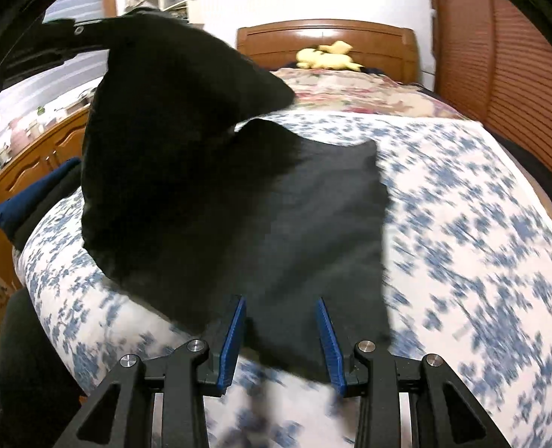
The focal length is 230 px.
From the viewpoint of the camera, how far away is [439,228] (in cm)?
18.1

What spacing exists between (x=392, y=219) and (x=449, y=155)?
0.249 m

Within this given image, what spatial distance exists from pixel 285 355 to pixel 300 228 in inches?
3.44

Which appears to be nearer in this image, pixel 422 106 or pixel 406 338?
pixel 406 338

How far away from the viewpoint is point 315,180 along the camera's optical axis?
20.3 cm

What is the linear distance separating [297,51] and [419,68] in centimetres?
92.8

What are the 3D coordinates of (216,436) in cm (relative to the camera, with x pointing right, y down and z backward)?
(-3.2, 10.8, -7.9)

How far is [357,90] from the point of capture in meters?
0.896

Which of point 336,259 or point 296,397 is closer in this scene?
point 296,397

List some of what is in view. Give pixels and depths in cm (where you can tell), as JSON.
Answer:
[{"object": "blue-flowered sheet", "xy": [471, 232], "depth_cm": 16.8}, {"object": "wooden headboard", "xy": [321, 33]}]

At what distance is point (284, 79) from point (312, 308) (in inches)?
55.35

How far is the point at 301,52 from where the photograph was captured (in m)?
1.272

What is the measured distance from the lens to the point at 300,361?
0.102 m

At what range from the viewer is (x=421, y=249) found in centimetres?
16.4

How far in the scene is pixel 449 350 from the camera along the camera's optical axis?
93mm

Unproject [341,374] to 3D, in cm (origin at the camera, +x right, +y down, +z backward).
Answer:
(2.0, 4.7, -6.0)

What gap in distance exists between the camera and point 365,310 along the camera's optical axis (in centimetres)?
11.9

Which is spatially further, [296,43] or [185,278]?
[296,43]
